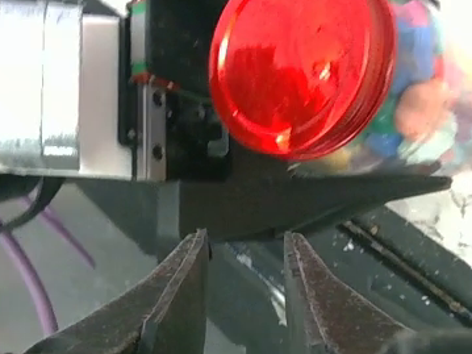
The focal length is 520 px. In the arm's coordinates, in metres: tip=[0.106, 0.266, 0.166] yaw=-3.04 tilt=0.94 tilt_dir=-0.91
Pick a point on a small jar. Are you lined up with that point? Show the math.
Small jar: at (338, 76)
Where the gripper would land if lowered straight down: (360, 209)
Gap right in the image ~ 0.019 m (as if seen from straight overhead; perspective puts the point's pixel left of the landing spot)
Gap up in the image ~ 0.048 m
Image right, in the arm's axes = (cos(yaw), sin(yaw)) = (cos(-3.04), sin(-3.04)) = (-0.995, -0.101)
Image up, in the arm's axes = (-sin(yaw), cos(yaw)) = (0.101, -0.995)
Move = gap right * image right + gap up * image up = 0.019 * (-0.995, -0.101) + 0.048 * (0.101, -0.995) = (-0.014, -0.050) m
Target = tip + move = (0.106, 0.266) + (-0.014, -0.050) = (0.092, 0.216) m
Length of the move = sqrt((-0.014)**2 + (-0.050)**2) = 0.052 m
Lined up (within 0.02 m)? 0.052 >= 0.02, so no
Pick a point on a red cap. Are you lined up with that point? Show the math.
Red cap: at (304, 44)
Where the gripper would land if lowered straight down: (360, 209)
Gap right in the image ~ 0.007 m (as if seen from straight overhead; perspective puts the point's pixel left of the landing spot)
Gap up in the image ~ 0.059 m
Image right, in the arm's axes = (cos(yaw), sin(yaw)) = (cos(-3.04), sin(-3.04)) = (-0.995, -0.101)
Image up, in the arm's axes = (-sin(yaw), cos(yaw)) = (0.101, -0.995)
Move = gap right * image right + gap up * image up = 0.007 * (-0.995, -0.101) + 0.059 * (0.101, -0.995) = (-0.001, -0.059) m
Target = tip + move = (0.106, 0.266) + (-0.001, -0.059) = (0.105, 0.207) m
Length of the move = sqrt((-0.001)**2 + (-0.059)**2) = 0.059 m
Lined up (within 0.02 m)? 0.059 >= 0.02, so no
